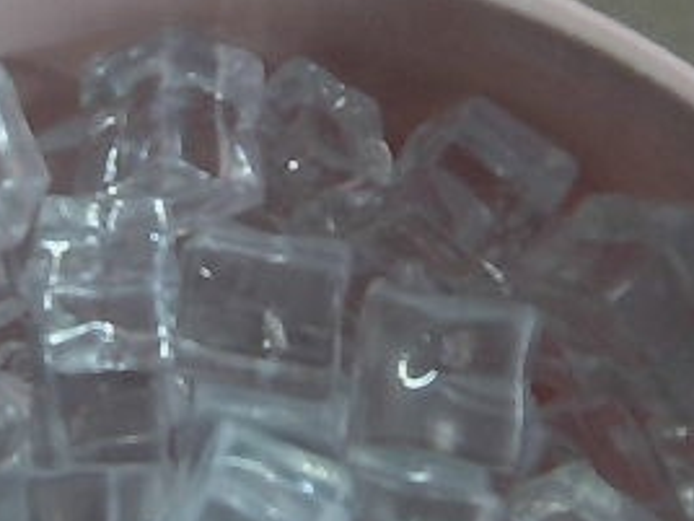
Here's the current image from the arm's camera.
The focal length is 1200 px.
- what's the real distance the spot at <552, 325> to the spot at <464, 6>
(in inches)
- 2.3 inches
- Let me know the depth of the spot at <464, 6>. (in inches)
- 5.0 inches
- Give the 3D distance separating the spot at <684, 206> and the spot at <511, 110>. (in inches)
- 1.1 inches
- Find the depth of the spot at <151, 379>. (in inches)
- 6.7 inches
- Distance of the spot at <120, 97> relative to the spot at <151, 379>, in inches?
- 1.6 inches
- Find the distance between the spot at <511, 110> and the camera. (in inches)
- 6.6 inches
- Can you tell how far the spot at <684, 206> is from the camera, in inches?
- 6.2 inches
